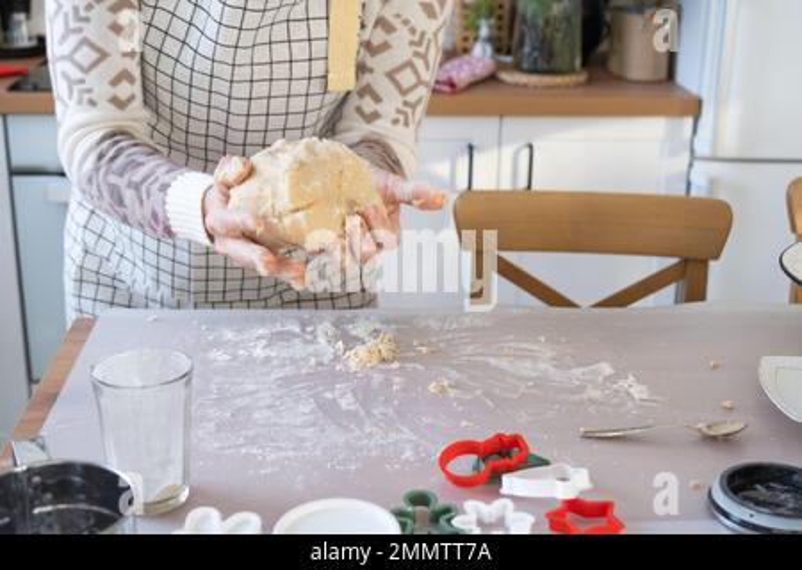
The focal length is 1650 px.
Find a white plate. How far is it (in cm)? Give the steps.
Position in the image: (337, 519)
Edge pixels: (277, 522), (394, 519)
Size in pixels = √((394 - 277)² + (522 - 519)²) = 117 px
True size ≈ 10.3 cm
Distance = focal length · true size / size in pixels = 1650 · 10.3 / 117 = 145.3 cm
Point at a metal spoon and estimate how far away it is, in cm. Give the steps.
Position in the image: (697, 428)
Edge pixels: (580, 431), (745, 428)
Size in pixels = √((745 - 580)² + (431 - 428)²) = 165 px
True size ≈ 16.7 cm
Distance = focal length · true size / size in pixels = 1650 · 16.7 / 165 = 167.0 cm
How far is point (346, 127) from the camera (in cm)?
200.5
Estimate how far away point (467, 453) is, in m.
1.61
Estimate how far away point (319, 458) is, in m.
1.61
